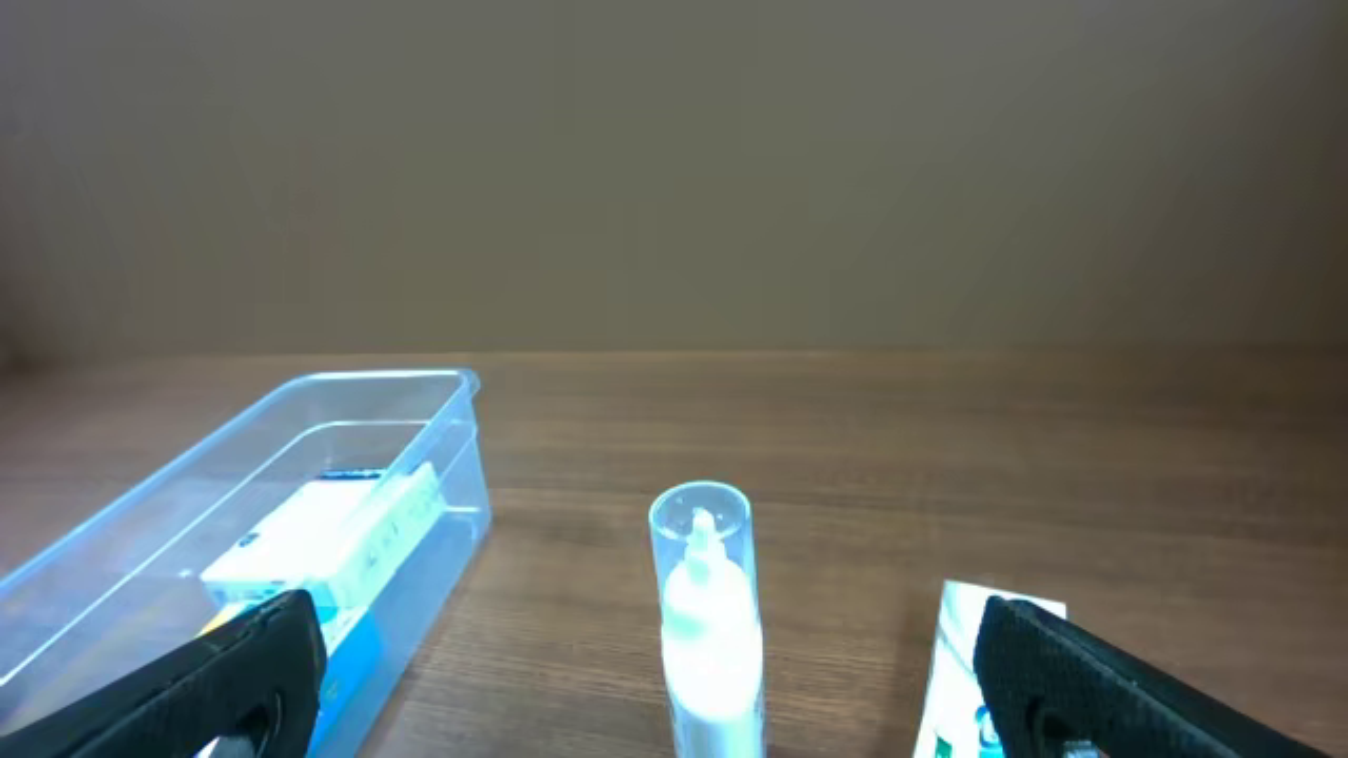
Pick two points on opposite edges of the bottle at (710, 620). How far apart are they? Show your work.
Actual size ≈ 2.9 cm
Opposite edges: (661, 625), (760, 616)
Size in pixels = √((760 − 661)² + (625 − 616)²) = 99 px
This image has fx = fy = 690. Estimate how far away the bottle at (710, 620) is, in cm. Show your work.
Depth = focal length × actual size / size in pixels = 690 × 2.9 / 99 = 20.2 cm
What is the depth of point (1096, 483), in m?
0.399
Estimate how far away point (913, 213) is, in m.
0.533
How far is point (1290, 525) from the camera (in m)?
0.351
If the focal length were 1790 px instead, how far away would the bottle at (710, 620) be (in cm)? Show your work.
Depth = focal length × actual size / size in pixels = 1790 × 2.9 / 99 = 52.4 cm
